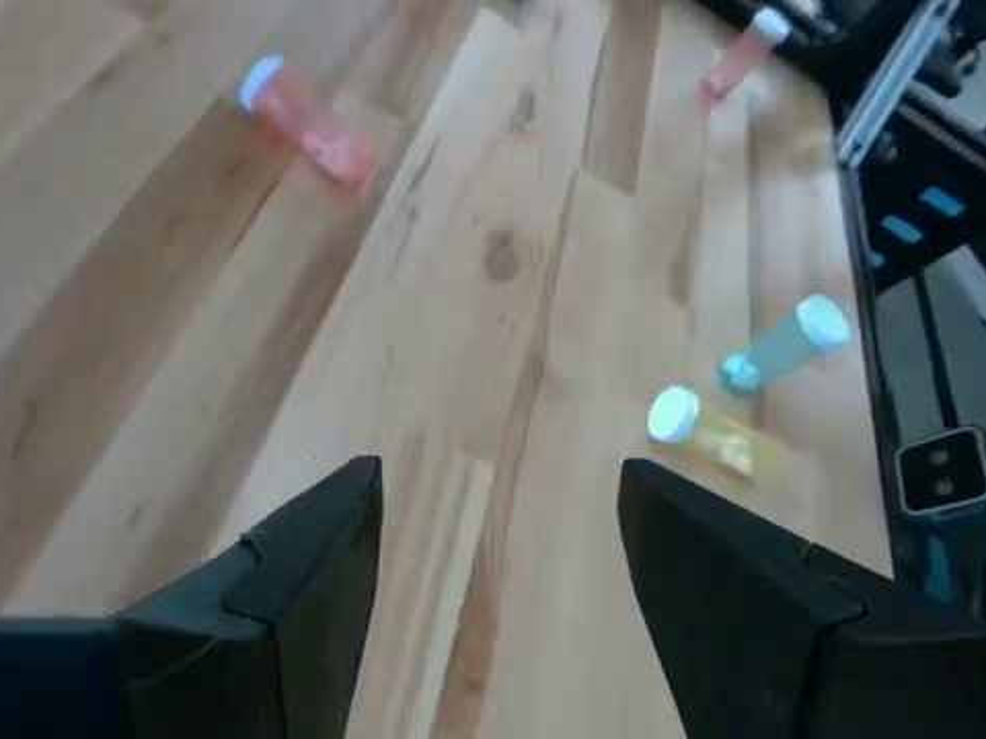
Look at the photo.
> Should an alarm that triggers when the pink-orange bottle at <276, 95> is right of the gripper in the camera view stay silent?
Yes.
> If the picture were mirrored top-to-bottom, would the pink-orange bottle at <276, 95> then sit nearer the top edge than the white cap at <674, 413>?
No.
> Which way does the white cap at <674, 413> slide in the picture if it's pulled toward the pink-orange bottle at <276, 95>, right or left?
Left.
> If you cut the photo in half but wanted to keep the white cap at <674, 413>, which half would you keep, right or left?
Right.
